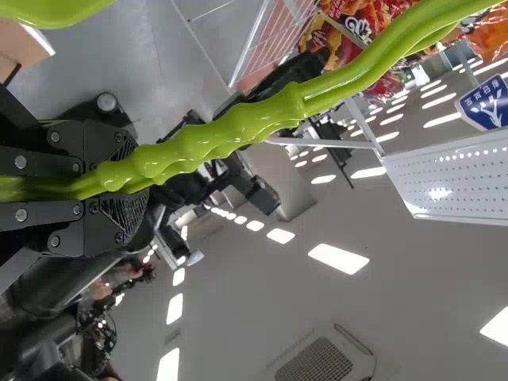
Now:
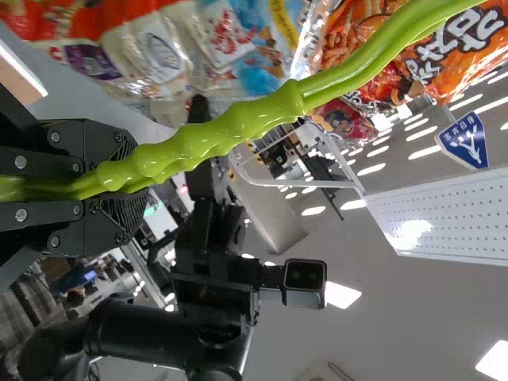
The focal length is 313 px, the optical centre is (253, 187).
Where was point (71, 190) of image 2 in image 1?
on the gripper
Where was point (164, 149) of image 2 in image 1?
moved
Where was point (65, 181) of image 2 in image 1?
on the gripper
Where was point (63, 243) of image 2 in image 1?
on the gripper
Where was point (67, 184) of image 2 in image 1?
on the gripper
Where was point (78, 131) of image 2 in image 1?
on the gripper
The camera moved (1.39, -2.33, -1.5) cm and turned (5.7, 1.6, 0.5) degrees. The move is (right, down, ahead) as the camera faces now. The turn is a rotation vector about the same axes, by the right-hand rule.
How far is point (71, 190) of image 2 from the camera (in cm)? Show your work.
Same point in image 1: it moves with the camera, so can't triangulate
Depth ~ 13.3 cm
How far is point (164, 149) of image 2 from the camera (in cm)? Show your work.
Same point in image 1: it moved, so can't triangulate
Depth ~ 12.9 cm
